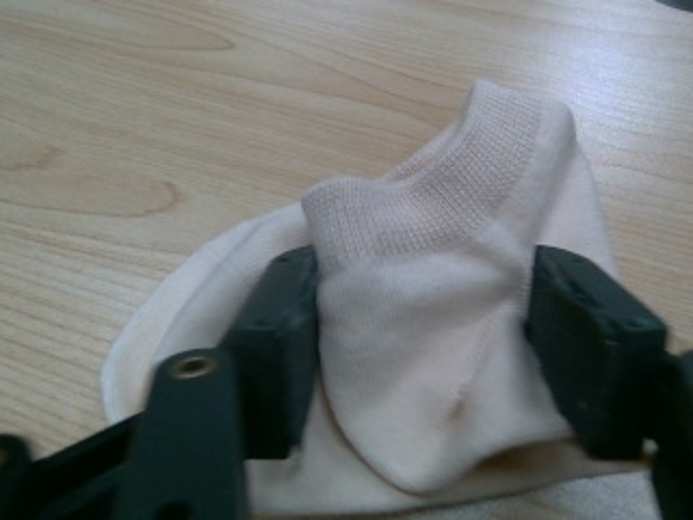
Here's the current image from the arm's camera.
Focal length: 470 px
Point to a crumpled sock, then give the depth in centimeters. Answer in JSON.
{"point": [423, 358], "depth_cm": 8.2}
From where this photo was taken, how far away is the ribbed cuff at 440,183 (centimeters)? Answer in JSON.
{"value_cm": 8.7}
